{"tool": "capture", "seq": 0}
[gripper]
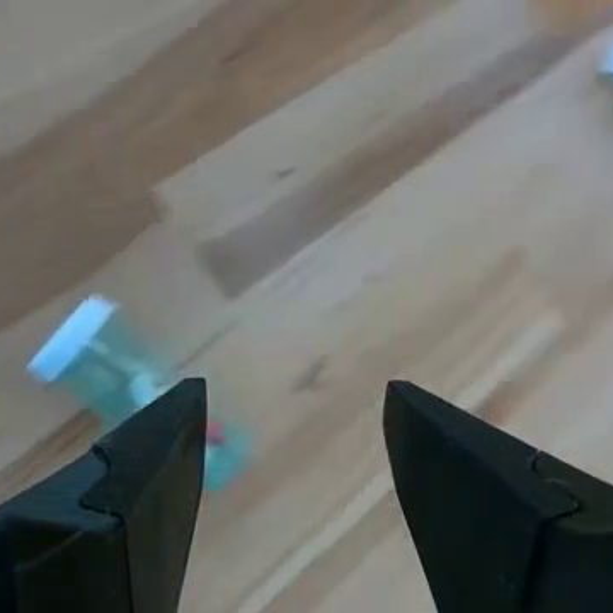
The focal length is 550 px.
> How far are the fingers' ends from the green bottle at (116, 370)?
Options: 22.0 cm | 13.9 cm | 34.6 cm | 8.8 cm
8.8 cm
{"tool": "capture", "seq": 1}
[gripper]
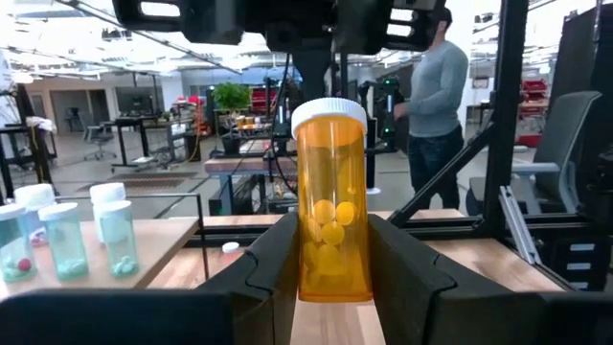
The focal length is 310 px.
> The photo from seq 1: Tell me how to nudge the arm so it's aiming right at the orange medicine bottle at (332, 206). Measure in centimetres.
left by 0.3 cm, then up by 1.3 cm
